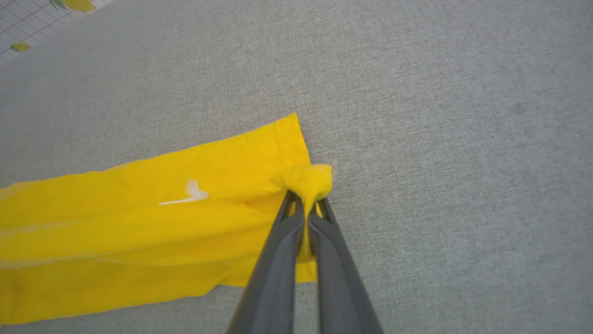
camera-to-point at 211,56 distance	20.3 cm
the point at 356,118 depth value	15.6 cm
foreground pick, the point at 93,311 vs the point at 138,111	The point at 93,311
the point at 370,244 depth (from camera)	13.7 cm
deeper of the point at 254,23 and the point at 175,254	The point at 254,23
the point at 211,56 → the point at 93,311 length	22.7 cm
